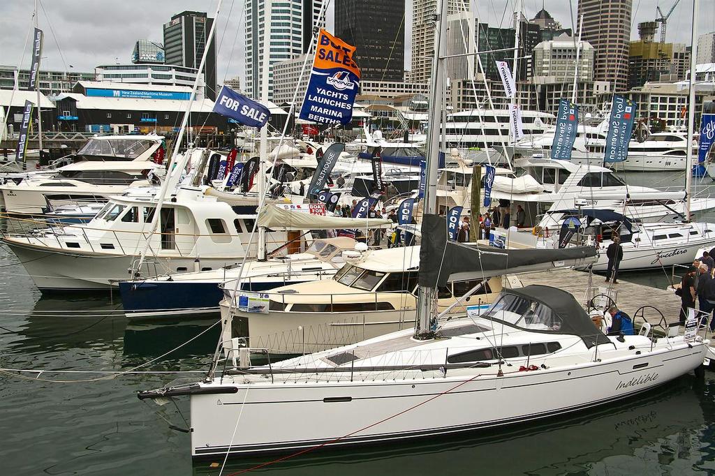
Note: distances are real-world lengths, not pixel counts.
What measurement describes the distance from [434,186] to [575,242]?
13.0 m

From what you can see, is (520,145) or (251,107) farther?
(520,145)

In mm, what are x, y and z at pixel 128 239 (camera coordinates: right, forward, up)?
(-7426, 20531, -57)

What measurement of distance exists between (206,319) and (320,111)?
719 cm

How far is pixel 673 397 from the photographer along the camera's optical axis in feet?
42.5

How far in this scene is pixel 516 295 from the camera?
12.7 metres

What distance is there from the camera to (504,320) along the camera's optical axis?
12.4 meters

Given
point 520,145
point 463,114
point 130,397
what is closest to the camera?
point 130,397

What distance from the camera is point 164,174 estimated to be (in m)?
26.9

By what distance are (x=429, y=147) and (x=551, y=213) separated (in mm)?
17496

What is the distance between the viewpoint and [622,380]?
12.0 m

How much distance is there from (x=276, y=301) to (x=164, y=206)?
8.11 meters

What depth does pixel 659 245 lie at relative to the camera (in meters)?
24.6

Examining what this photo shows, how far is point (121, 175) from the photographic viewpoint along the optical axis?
39.7 metres

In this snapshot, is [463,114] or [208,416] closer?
[208,416]

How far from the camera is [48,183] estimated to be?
37031 mm

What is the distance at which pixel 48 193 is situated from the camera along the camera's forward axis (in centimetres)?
3622

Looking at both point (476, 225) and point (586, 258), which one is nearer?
point (586, 258)

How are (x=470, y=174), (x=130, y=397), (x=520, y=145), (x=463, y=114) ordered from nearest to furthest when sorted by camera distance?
1. (x=130, y=397)
2. (x=470, y=174)
3. (x=520, y=145)
4. (x=463, y=114)

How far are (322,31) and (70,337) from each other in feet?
34.6

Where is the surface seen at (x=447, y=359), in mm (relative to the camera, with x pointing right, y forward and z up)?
(1553, 10945, -2109)

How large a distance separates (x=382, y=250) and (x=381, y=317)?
90.2 inches

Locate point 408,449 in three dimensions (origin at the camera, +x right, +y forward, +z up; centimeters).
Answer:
(87, 1070, -358)
